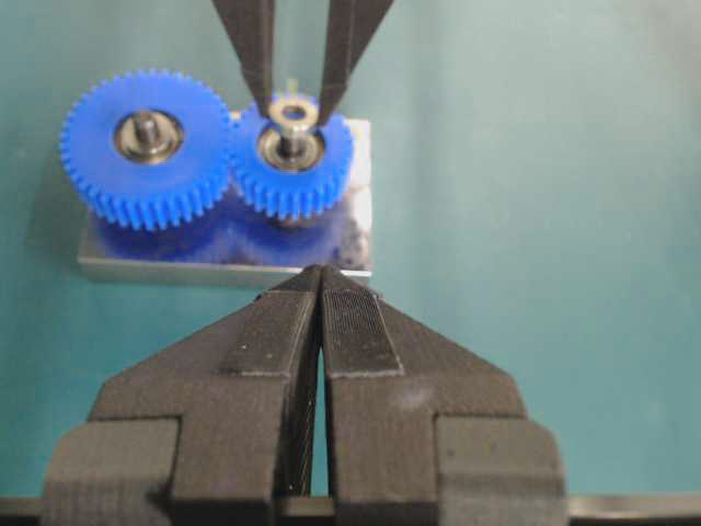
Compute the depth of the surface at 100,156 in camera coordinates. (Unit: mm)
331

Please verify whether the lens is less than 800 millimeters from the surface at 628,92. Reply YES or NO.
YES

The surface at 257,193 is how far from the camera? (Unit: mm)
332

